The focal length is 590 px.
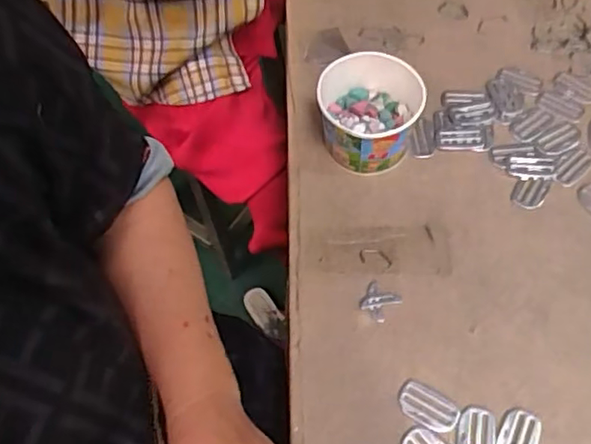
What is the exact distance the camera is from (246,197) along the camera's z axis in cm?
78.1

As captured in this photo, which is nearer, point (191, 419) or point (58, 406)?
point (58, 406)

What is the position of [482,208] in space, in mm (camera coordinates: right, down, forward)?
(170, -13, 535)

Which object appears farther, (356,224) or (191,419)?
(356,224)

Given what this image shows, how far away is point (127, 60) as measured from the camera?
74.6cm

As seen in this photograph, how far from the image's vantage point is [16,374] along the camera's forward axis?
11.12 inches

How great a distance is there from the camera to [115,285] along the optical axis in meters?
0.389

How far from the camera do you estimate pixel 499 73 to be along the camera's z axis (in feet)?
1.984

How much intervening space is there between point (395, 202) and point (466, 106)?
13.1 centimetres

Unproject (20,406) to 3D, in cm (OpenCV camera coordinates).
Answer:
(-13.3, 8.9, 28.4)

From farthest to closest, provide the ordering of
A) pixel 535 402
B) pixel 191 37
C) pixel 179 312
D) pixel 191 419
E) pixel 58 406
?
pixel 191 37 > pixel 535 402 > pixel 179 312 > pixel 191 419 > pixel 58 406

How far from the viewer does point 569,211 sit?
1.733 ft

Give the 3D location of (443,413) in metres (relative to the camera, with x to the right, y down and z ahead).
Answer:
(0.114, 0.147, 0.450)

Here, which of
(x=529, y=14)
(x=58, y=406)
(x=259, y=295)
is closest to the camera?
(x=58, y=406)

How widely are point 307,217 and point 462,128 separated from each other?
7.04 inches

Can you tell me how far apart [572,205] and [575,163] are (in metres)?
0.045

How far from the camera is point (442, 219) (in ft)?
1.737

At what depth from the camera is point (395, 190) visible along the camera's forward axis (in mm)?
551

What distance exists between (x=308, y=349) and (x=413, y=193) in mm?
176

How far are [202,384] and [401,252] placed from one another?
227mm

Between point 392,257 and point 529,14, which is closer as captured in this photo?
point 392,257

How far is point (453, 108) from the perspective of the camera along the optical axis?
58.6 cm

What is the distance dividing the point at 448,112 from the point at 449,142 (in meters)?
0.035
